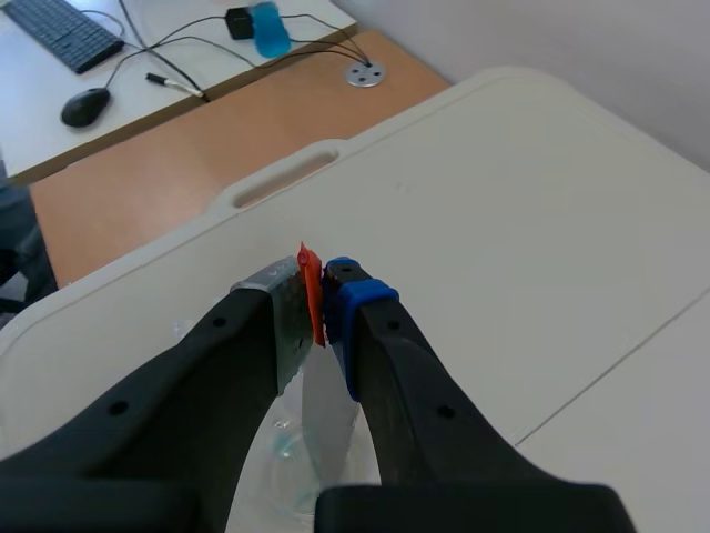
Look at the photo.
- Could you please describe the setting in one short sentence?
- It is an indoor workspace with a pale board in front and a desk with computer accessories behind it.
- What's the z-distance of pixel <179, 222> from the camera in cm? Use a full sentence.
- The picture puts pixel <179, 222> at a depth of 64.0 cm.
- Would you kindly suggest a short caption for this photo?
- Robot gripper above a pale board
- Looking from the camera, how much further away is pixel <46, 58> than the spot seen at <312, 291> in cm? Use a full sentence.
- Subtracting the depth of the spot seen at <312, 291> from that of pixel <46, 58> gives 76.0 cm.
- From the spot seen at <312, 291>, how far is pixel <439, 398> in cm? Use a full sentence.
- As the crow flies, the spot seen at <312, 291> to pixel <439, 398> is 6.0 cm.
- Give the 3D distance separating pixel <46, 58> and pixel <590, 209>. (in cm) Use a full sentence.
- The distance of pixel <46, 58> from pixel <590, 209> is about 106.2 cm.
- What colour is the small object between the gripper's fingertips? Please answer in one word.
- Red
